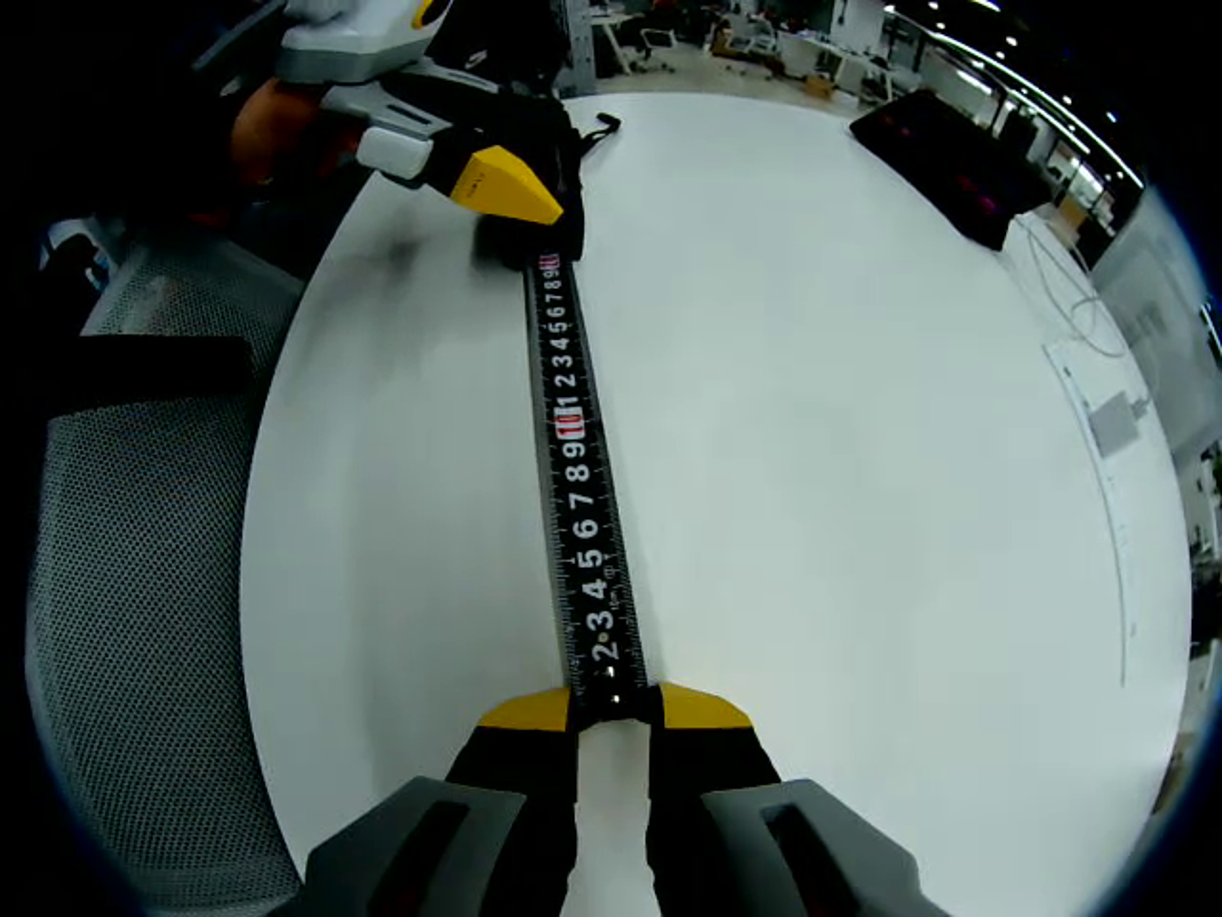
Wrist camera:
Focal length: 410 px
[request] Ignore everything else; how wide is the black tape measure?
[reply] Approximately 0.02 meters.
